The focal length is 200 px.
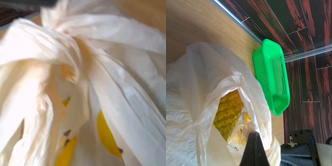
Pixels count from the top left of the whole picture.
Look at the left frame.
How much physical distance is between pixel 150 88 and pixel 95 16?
0.190 feet

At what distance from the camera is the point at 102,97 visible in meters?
0.137

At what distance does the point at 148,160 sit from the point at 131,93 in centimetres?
4.3

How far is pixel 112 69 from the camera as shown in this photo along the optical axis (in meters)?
0.133

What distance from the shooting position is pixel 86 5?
0.456 ft

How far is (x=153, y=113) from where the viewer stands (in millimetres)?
137

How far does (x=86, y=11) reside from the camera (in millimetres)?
139

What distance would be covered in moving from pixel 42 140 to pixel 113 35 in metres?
0.079

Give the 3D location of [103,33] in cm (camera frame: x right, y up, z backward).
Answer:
(1.1, 3.0, -13.5)

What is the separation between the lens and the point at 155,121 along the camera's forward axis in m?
0.138

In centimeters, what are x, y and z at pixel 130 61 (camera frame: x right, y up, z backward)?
(2.9, 1.3, -14.3)

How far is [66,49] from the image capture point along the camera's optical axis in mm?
115

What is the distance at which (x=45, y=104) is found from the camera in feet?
0.340
